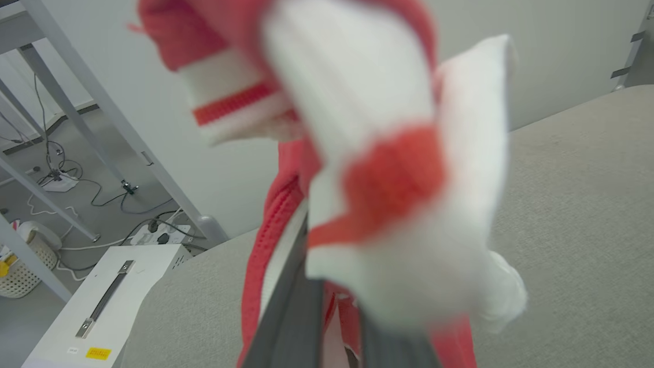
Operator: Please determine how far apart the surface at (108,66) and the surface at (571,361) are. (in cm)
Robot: Approx. 68.8 cm
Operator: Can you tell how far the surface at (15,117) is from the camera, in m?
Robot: Approx. 1.628 m
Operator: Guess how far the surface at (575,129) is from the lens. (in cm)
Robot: Approx. 44.4 cm
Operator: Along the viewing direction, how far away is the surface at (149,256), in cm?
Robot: Approx. 70.1 cm
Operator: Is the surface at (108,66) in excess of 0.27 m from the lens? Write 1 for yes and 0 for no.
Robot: 1
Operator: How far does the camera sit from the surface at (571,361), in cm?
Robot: Approx. 23.8 cm
